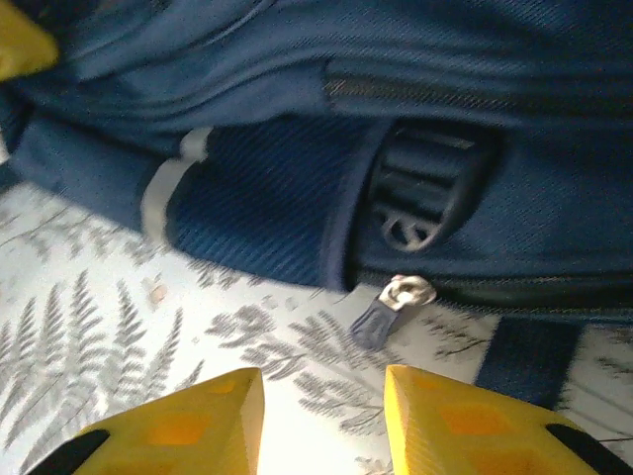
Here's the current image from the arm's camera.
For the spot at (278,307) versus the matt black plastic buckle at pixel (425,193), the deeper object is the spot at (278,307).
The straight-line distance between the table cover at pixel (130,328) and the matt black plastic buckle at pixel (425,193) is 15.9 cm.
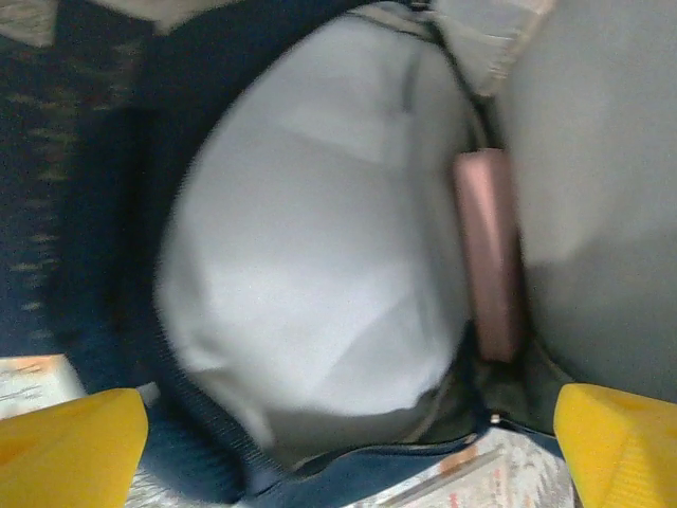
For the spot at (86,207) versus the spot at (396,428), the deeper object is the spot at (396,428).
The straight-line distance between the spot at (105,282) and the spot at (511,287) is 29.9 cm.
